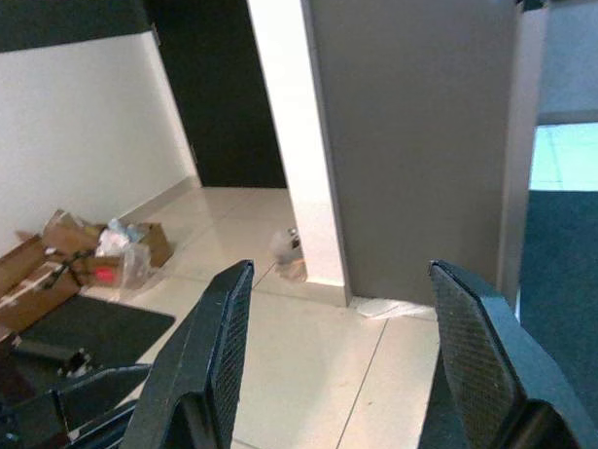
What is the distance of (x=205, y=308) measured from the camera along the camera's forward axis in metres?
0.085

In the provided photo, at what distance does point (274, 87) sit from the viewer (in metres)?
1.047

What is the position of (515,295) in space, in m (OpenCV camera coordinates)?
(0.594, 0.195, 1.081)

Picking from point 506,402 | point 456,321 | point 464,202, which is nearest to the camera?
point 506,402

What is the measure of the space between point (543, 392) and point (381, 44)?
0.953 m

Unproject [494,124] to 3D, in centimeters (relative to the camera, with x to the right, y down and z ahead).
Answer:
(43.9, -22.5, 88.5)

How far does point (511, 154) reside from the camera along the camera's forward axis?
35.48 inches

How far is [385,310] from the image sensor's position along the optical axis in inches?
49.23

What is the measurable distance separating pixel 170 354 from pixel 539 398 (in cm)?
6.5

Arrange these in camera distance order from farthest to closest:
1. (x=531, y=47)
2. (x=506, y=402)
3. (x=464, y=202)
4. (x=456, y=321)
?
(x=464, y=202) → (x=531, y=47) → (x=456, y=321) → (x=506, y=402)

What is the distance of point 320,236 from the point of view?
4.074 ft

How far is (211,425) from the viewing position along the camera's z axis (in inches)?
2.77

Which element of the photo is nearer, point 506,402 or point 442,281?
point 506,402

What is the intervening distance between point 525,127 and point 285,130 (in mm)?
589

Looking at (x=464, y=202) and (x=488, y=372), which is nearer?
(x=488, y=372)

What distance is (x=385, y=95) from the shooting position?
952 millimetres

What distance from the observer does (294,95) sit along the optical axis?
1.038m

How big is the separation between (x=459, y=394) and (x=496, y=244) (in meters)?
1.053

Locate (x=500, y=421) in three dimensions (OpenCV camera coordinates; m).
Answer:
(0.036, 0.035, 0.071)

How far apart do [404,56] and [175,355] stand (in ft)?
3.108

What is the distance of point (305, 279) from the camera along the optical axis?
1.429 meters

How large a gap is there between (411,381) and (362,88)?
0.751 meters

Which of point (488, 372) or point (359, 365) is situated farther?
point (359, 365)
